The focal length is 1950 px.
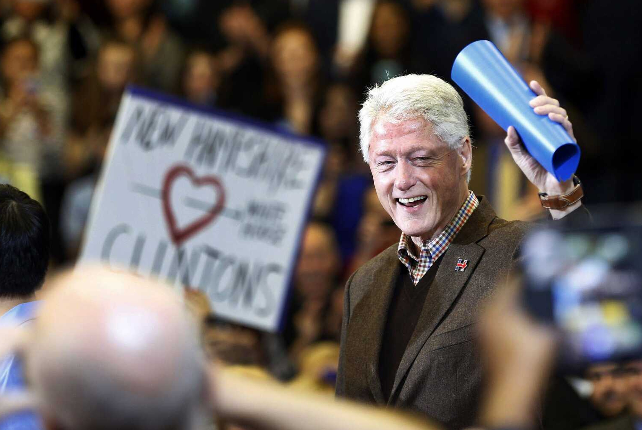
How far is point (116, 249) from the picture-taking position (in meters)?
9.32

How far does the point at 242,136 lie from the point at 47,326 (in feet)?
25.2

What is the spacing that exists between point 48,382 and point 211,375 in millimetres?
264

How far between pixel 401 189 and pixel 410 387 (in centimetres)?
61

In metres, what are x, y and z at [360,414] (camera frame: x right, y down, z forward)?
(0.05, 0.24, 2.37)

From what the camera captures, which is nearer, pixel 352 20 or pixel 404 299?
pixel 404 299

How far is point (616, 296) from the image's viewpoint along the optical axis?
2.27 metres

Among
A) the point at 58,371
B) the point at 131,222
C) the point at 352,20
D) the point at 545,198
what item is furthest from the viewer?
the point at 352,20

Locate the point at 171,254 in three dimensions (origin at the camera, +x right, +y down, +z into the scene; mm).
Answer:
(-720, 192, 9386)

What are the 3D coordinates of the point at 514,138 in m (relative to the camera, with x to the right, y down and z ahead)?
(0.50, -0.20, 5.05)

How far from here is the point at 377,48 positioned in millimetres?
12606

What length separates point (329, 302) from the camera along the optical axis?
1048 centimetres

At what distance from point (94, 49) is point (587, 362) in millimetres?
12277

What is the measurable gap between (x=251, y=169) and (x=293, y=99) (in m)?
2.79

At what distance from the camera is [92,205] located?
9.51 meters

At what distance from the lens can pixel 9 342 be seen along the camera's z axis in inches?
96.7

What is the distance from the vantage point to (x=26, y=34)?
14.2 m

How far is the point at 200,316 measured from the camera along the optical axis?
861cm

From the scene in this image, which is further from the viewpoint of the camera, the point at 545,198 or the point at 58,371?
the point at 545,198

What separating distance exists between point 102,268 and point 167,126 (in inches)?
287

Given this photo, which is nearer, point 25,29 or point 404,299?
point 404,299

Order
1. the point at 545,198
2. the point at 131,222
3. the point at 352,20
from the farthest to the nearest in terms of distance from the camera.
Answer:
the point at 352,20, the point at 131,222, the point at 545,198

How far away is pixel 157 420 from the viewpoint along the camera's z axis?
7.10ft
